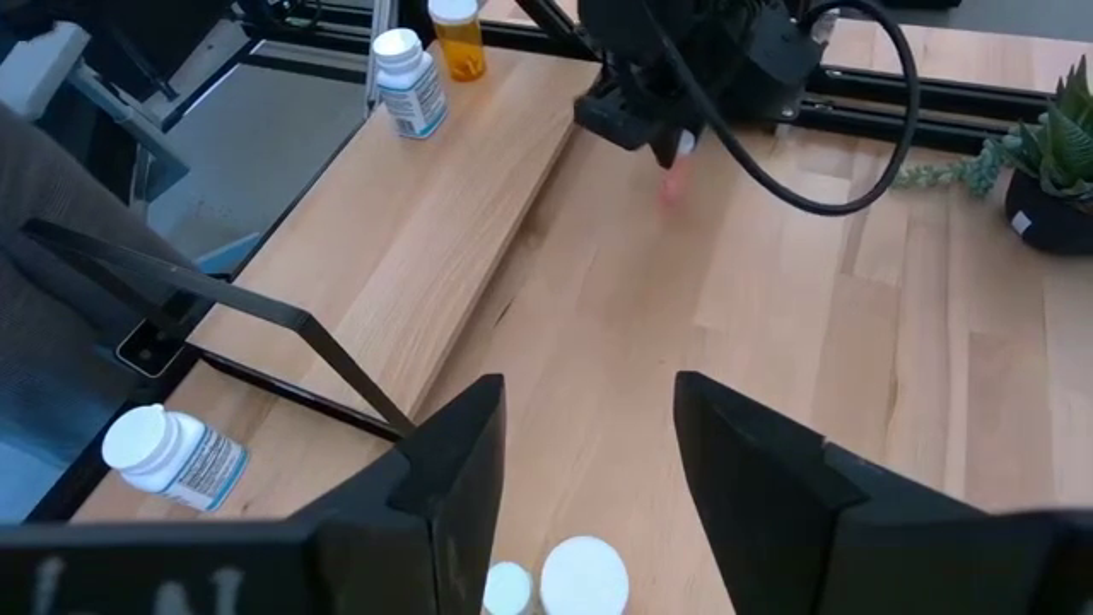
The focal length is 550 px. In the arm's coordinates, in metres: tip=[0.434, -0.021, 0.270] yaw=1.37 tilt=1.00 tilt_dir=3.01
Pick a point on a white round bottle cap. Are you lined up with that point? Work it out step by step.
White round bottle cap: pixel (583, 579)
Spot straight below the gripper: (608, 586)
Gap right in the picture ≈ -0.013 m
Gap up in the picture ≈ 0.003 m
Picture right, in the arm's axes = (cos(yaw), sin(yaw)) = (cos(1.37), sin(1.37)) = (0.199, 0.980)
Picture up, in the arm's axes = (-sin(yaw), cos(yaw)) = (-0.980, 0.199)
Move = gap right × picture right + gap up × picture up = -0.013 × (0.199, 0.980) + 0.003 × (-0.980, 0.199) = (-0.006, -0.012) m
Target = tip + move = (0.434, -0.021) + (-0.006, -0.012) = (0.428, -0.033) m
Distance to move = √((-0.006)² + (-0.012)²) = 0.013 m
Lined up (within 0.02 m)? 0.013 < 0.02, so yes
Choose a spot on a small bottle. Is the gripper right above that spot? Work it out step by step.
Small bottle: pixel (176, 460)
Spot straight below the gripper: (608, 586)
Gap right in the picture ≈ -0.269 m
Gap up in the picture ≈ 0.075 m
Picture right, in the arm's axes = (cos(yaw), sin(yaw)) = (cos(1.37), sin(1.37)) = (0.199, 0.980)
Picture up, in the arm's axes = (-sin(yaw), cos(yaw)) = (-0.980, 0.199)
Move = gap right × picture right + gap up × picture up = -0.269 × (0.199, 0.980) + 0.075 × (-0.980, 0.199) = (-0.127, -0.249) m
Target = tip + move = (0.434, -0.021) + (-0.127, -0.249) = (0.307, -0.270) m
Distance to move = √((-0.127)² + (-0.249)²) = 0.280 m
Lined up (within 0.02 m)? 0.280 ≥ 0.02, so no
